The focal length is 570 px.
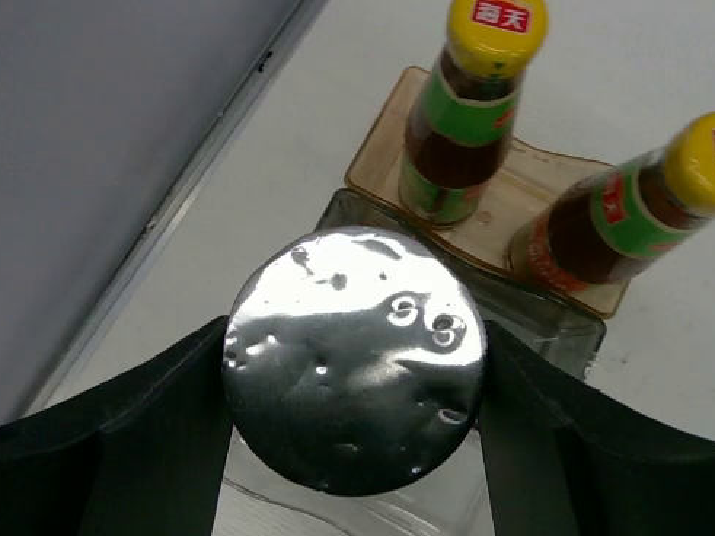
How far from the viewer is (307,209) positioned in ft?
1.23

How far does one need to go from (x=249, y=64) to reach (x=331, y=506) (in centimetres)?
31.5

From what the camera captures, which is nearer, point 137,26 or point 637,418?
point 637,418

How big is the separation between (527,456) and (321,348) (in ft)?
0.16

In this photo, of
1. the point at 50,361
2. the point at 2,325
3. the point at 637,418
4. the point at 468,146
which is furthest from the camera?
the point at 50,361

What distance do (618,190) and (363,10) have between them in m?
0.26

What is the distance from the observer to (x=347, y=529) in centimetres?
33.7

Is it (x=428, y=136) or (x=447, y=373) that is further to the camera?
(x=428, y=136)

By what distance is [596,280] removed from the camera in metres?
0.27

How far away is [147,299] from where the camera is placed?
36.7 cm

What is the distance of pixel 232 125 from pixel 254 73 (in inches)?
2.05

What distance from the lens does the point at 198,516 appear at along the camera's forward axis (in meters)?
0.11

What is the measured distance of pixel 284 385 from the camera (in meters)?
0.12

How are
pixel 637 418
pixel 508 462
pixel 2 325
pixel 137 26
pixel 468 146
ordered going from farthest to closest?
pixel 2 325
pixel 137 26
pixel 468 146
pixel 508 462
pixel 637 418

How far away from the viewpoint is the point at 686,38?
1.288 feet

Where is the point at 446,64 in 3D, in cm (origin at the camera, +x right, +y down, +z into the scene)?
(3.2, -7.4, 20.6)

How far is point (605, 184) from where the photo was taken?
0.23m

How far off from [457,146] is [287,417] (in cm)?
15.9

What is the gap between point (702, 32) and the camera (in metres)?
0.39

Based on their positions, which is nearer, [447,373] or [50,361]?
[447,373]

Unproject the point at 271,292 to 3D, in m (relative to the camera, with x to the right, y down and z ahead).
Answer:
(-0.019, 0.005, 0.129)

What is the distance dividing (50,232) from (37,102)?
86 mm

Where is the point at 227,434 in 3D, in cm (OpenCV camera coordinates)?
(-3.0, 3.9, 13.5)
